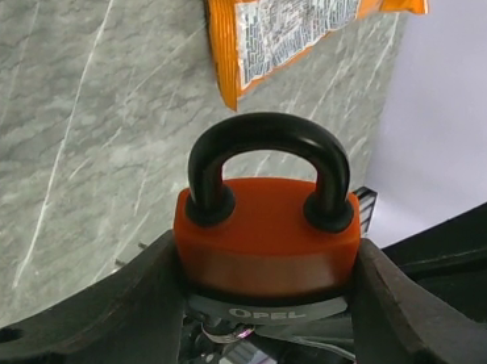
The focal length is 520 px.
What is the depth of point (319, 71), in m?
0.515
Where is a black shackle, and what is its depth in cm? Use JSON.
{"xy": [248, 132], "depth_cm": 10.0}
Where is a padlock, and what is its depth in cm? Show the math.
Position in the image: (267, 246)
Endpoints: (175, 219), (358, 219)
Span in pixels = 358 − 175 = 183 px
Physical span ≈ 4.3 cm
Distance from the camera = focal length × physical span ÷ span in pixels = 520 × 4.3 ÷ 183 = 12.2 cm
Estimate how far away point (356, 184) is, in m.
0.731
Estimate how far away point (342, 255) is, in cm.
12.1
